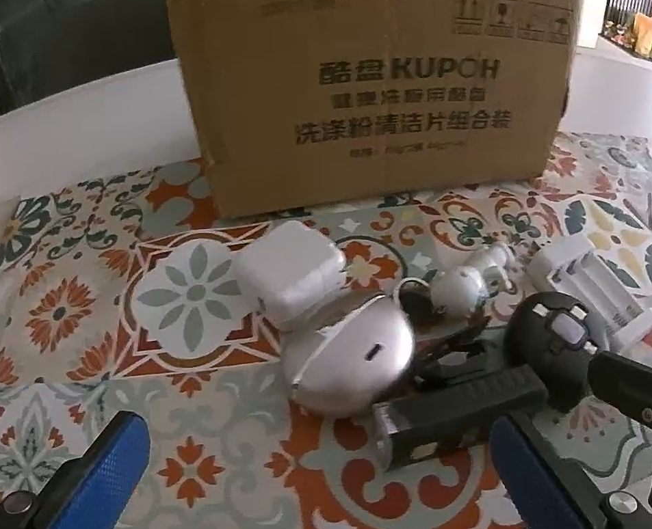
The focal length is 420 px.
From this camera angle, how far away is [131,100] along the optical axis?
433mm

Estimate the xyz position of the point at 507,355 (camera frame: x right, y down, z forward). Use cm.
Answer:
(8.4, 4.1, 17.8)

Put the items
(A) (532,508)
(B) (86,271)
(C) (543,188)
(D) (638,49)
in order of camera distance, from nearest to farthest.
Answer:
(A) (532,508), (B) (86,271), (C) (543,188), (D) (638,49)

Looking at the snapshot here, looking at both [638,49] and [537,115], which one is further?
[638,49]

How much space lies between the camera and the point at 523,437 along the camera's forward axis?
0.090 meters

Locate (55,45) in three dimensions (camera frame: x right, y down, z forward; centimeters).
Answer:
(-43.7, -37.0, 51.4)

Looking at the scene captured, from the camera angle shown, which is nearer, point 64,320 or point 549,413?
point 549,413

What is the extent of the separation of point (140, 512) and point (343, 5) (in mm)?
247

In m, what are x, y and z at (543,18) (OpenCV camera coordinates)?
(0.122, -0.141, 0.185)

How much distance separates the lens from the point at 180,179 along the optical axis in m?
0.304

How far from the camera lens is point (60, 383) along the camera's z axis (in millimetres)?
188

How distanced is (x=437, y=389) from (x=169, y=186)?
0.794ft

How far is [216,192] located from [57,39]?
56.8 centimetres

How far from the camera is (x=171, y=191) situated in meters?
0.295

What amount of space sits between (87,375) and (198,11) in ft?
0.623

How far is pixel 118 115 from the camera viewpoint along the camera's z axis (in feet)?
1.336

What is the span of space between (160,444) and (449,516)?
0.130m

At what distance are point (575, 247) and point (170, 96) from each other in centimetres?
42.1

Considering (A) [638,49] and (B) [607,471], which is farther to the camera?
(A) [638,49]

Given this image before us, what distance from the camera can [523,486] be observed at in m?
0.083

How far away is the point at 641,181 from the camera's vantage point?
293 mm

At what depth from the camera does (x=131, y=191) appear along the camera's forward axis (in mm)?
299

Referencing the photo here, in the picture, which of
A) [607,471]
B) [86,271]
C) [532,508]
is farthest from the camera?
[86,271]
